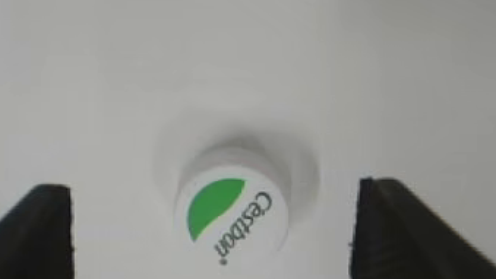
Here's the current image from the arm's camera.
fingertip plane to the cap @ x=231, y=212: 6.9 cm
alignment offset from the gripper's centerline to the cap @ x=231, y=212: 0.6 cm right; 4.3 cm down
